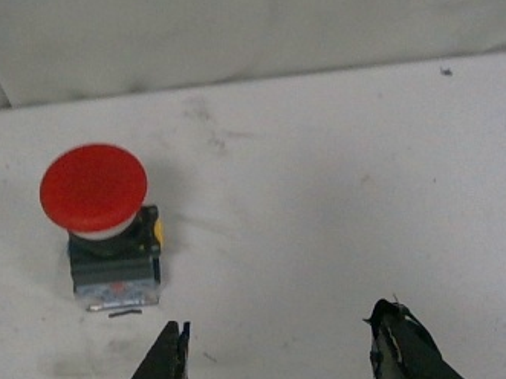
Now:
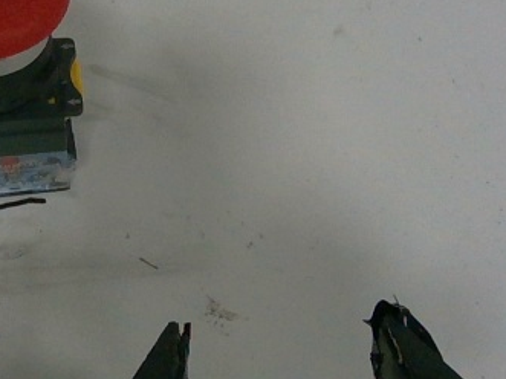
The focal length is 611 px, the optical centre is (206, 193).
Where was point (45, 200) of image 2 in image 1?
[141, 311]
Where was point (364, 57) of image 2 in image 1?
[386, 198]
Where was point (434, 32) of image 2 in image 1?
[449, 174]
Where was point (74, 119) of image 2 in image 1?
[159, 256]
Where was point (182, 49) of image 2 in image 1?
[243, 199]
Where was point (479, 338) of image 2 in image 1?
out of view
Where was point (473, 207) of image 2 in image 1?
[472, 317]
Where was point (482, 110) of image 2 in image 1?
[487, 237]
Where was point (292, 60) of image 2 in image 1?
[327, 203]
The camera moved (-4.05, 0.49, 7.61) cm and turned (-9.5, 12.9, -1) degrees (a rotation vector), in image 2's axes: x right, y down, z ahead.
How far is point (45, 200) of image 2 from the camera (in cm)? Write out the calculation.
Match in image 1: (141, 311)
Lens distortion: small
With the camera's turn undone = (141, 311) rotated by (9.5, -12.9, 1) degrees = (-3, 209)
Shift in x = -3 − 45 = -48 px
Pixels from centre = -3 − 206 = -209 px
Depth = (focal length × move right − pixels from centre × move ahead) ÷ shift = (611 × (-4.05) − (-209) × 7.61) ÷ (-48) = (-2474.55 − (-1590.49)) ÷ (-48) = -884.06 ÷ (-48) = 18.4 cm
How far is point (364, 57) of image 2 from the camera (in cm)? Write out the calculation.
Match in image 1: (386, 198)
Lens distortion: small
With the camera's turn undone = (386, 198) rotated by (9.5, -12.9, 1) degrees = (245, 99)
Shift in x = 245 − 364 = -119 px
Pixels from centre = 245 − 206 = 39 px
Depth = (focal length × move right − pixels from centre × move ahead) ÷ shift = (611 × (-4.05) − 39 × 7.61) ÷ (-119) = (-2474.55 − 296.79) ÷ (-119) = -2771.34 ÷ (-119) = 23.3 cm
